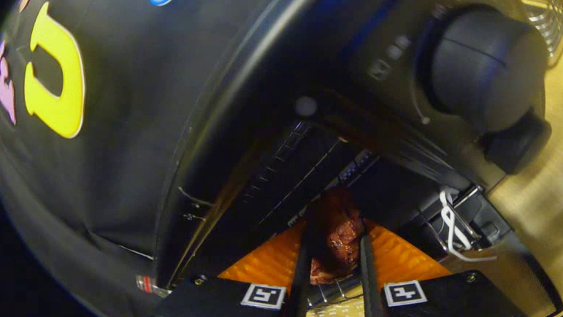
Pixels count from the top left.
Of the surface at (x=189, y=41) and the surface at (x=280, y=257), the more remote from the camera is the surface at (x=189, y=41).
The distance between the camera and the surface at (x=206, y=32) comes out to 32.1 cm.
Of the surface at (x=272, y=266) and the surface at (x=143, y=93), the shallower in depth is the surface at (x=272, y=266).
From the lens, the surface at (x=293, y=253) is about 10.5 cm away.
The surface at (x=293, y=253) and the surface at (x=189, y=41) are 38.3 cm apart.
From the viewpoint of this photo, the surface at (x=365, y=247) is 10.0 cm away.
